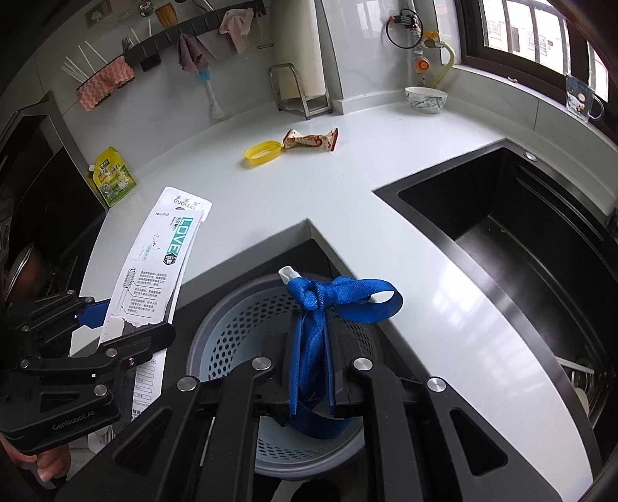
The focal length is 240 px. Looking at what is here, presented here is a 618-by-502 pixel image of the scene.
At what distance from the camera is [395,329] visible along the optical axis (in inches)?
7.42

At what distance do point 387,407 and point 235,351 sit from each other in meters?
0.359

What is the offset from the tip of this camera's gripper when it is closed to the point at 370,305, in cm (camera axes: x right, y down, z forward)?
(3.4, -1.2, 0.5)

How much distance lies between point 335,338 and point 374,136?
0.446 m

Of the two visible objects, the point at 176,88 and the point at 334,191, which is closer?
the point at 334,191

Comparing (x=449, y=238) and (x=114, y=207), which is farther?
(x=114, y=207)

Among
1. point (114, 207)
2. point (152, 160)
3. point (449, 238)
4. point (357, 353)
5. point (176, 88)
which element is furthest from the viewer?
point (152, 160)

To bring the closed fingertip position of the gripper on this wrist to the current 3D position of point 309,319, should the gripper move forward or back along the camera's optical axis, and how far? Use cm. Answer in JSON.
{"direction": "back", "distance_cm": 2.1}

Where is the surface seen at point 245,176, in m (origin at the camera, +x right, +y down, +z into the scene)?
(-0.120, -0.160, 0.405)

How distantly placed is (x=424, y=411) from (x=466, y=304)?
16.3cm

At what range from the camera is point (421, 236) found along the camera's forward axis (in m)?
0.241

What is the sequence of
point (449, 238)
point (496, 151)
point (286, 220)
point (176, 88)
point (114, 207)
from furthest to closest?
point (114, 207), point (176, 88), point (496, 151), point (286, 220), point (449, 238)

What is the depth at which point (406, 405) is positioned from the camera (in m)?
0.064

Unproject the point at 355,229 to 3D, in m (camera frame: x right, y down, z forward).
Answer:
(0.051, -0.040, 0.267)

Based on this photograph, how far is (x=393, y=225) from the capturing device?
259 millimetres

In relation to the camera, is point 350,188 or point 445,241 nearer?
point 445,241

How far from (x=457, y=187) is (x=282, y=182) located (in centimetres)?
30.5

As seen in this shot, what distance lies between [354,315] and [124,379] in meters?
0.142

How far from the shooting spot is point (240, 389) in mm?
64

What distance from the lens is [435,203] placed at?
0.346 m

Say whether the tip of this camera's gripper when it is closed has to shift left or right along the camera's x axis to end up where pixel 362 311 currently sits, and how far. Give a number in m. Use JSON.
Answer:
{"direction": "right", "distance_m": 0.029}

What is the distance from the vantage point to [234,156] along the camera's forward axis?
0.485 metres

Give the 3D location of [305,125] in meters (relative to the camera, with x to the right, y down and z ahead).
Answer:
(-0.013, -0.347, 0.523)

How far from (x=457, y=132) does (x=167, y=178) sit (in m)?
0.727

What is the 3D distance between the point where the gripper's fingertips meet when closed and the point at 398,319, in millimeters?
98

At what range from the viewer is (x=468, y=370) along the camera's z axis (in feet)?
0.485

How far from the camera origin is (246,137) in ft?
1.843
